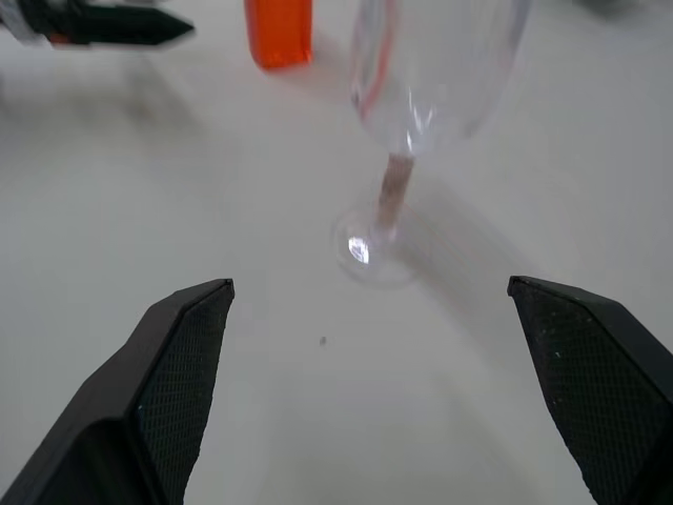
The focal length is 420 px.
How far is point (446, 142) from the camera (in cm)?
18.7
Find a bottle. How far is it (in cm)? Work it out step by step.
Position in the image: (279, 23)
Edges: (248, 34), (310, 34)
Size in the image = 310 - 248 = 62 px
Real size ≈ 5.7 cm
Depth = focal length · real size / size in the image = 420 · 5.7 / 62 = 38.6 cm
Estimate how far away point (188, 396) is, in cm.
7.3
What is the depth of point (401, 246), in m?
0.275
